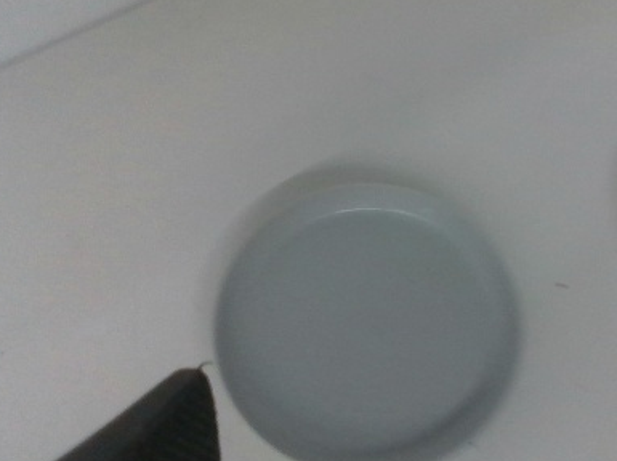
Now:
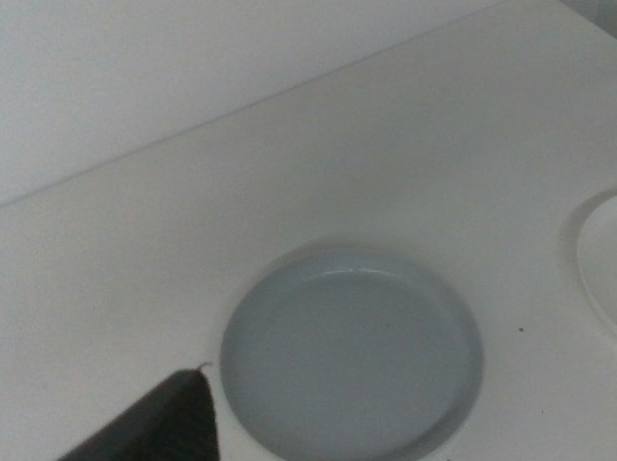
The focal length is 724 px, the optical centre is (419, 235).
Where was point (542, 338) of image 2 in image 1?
[585, 297]
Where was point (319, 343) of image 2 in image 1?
[328, 298]
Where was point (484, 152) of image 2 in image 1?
[525, 46]
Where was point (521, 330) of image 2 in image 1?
[562, 286]
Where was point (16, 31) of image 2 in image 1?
out of view
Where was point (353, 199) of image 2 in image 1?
[365, 105]
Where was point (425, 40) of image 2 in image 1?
out of view
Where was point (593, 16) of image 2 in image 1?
out of view
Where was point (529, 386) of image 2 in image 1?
[569, 357]
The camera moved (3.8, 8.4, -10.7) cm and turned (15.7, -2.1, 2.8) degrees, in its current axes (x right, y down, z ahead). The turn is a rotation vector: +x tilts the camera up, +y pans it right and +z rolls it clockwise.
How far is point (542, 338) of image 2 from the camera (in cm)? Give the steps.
Match in image 1: (585, 297)
Lens distortion: small
With the camera's turn undone = (585, 297) rotated by (-15.7, 2.1, -2.8) degrees = (633, 499)
Shift in y = 499 − 338 = 161 px
Pixels from centre = 499 − 235 = 264 px
Depth = (focal length × move down − pixels from centre × move ahead) ÷ shift = (724 × 8.4 − 264 × (-10.7)) ÷ 161 = (6081.6 − (-2824.8)) ÷ 161 = 8906.4 ÷ 161 = 55.3 cm
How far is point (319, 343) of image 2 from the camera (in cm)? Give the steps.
Match in image 1: (328, 298)
Lens distortion: small
With the camera's turn undone = (328, 298) rotated by (-15.7, 2.1, -2.8) degrees = (358, 512)
Shift in y = 512 − 343 = 169 px
Pixels from centre = 512 − 235 = 277 px
Depth = (focal length × move down − pixels from centre × move ahead) ÷ shift = (724 × 8.4 − 277 × (-10.7)) ÷ 169 = (6081.6 − (-2963.9)) ÷ 169 = 9045.5 ÷ 169 = 53.5 cm
